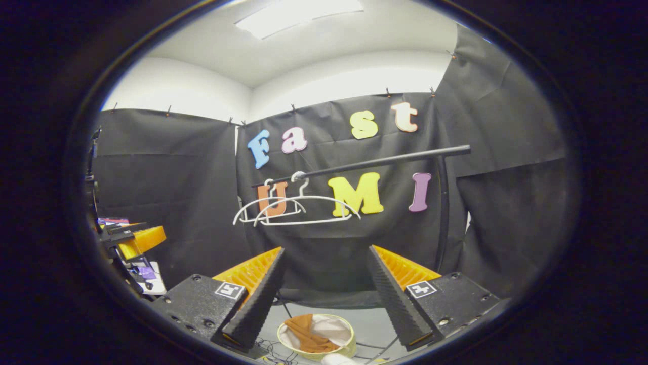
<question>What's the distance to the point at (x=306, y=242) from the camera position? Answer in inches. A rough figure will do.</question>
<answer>44</answer>
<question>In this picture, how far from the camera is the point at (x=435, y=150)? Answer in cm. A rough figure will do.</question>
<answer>27</answer>
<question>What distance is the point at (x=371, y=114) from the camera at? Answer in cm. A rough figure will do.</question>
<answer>111</answer>
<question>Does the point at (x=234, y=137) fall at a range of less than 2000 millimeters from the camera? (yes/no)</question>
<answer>yes</answer>
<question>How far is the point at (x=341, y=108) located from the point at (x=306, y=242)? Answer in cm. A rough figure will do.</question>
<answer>121</answer>
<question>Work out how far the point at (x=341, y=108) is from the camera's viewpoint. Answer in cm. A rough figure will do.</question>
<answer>117</answer>
